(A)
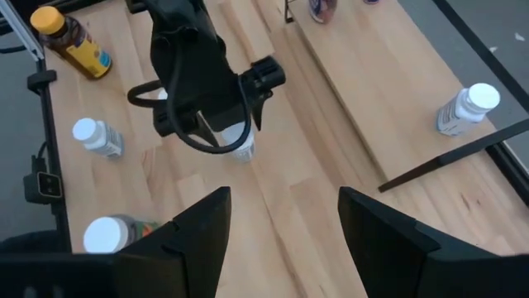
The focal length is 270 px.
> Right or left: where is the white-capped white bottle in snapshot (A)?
right
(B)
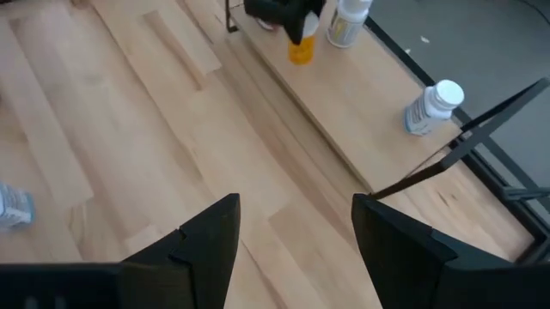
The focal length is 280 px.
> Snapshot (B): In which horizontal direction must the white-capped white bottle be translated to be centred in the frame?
left
